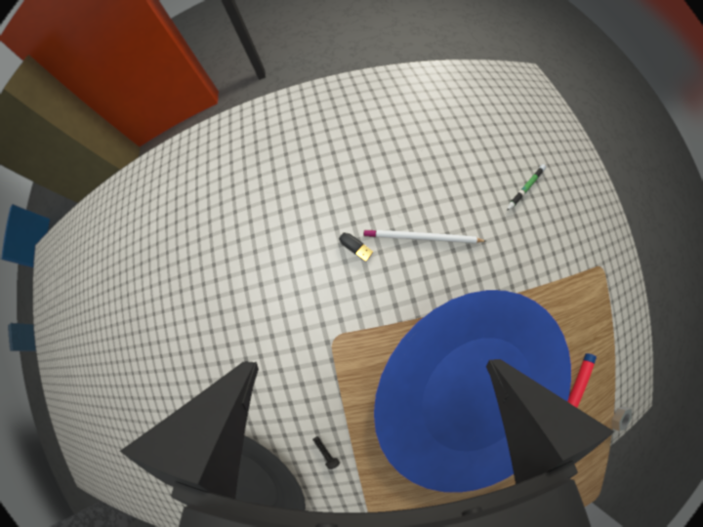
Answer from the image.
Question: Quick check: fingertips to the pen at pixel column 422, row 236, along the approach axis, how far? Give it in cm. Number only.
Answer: 17.0

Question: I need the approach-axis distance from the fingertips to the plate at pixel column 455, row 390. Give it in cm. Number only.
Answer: 7.2

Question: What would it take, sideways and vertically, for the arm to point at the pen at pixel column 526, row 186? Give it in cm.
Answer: right: 19.8, up: 4.5

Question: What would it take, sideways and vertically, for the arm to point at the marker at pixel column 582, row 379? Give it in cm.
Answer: right: 25.7, down: 12.8

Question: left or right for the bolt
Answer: left

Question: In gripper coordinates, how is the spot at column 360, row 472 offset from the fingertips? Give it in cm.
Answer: left: 0.1, down: 21.5, forward: 2.1

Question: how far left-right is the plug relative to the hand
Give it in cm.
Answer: left: 0.5

